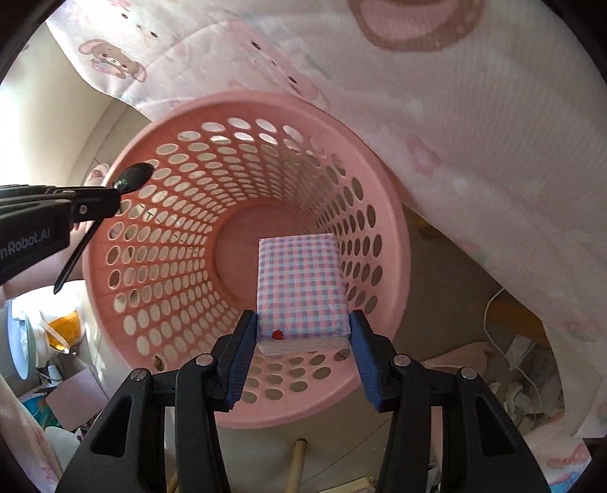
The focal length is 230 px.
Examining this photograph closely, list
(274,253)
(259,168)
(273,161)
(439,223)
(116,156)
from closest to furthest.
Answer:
(439,223)
(274,253)
(273,161)
(259,168)
(116,156)

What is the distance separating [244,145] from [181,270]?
17.4cm

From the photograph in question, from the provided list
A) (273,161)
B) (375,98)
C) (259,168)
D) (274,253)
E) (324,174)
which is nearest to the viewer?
(375,98)

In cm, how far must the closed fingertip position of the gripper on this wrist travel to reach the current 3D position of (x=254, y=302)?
23.3

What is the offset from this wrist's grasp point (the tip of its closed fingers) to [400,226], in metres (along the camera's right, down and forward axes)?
(0.057, -0.054, 0.002)

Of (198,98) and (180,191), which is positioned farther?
(180,191)

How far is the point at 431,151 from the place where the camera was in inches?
2.78

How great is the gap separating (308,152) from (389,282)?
0.114 meters

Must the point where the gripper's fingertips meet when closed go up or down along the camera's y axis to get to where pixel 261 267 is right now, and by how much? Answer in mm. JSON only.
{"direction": "up", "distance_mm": 29}

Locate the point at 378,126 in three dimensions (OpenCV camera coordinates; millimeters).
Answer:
(33, -57, 88)

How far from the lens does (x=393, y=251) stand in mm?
136

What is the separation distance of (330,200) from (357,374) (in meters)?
0.150

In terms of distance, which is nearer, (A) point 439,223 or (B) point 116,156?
(A) point 439,223

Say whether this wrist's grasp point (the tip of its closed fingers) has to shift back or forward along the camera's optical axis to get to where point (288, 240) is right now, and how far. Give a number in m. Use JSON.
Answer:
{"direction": "forward", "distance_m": 0.021}

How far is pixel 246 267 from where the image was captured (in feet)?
1.117

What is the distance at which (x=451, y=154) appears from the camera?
2.42 inches

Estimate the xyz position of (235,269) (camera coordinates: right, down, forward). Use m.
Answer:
(-0.104, 0.021, 0.343)

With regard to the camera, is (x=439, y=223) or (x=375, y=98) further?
(x=439, y=223)

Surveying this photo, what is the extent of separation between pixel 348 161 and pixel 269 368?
0.185 metres

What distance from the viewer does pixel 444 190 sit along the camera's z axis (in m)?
0.087

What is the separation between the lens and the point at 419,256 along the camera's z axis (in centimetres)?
34.4

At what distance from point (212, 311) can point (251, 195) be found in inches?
6.57

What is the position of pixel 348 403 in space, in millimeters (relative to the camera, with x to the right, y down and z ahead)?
(80, 265, 353)

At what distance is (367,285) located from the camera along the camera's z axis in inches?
6.71

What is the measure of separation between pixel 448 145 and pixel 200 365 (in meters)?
0.112

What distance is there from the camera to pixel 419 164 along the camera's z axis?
0.289ft

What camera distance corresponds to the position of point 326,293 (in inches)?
4.90
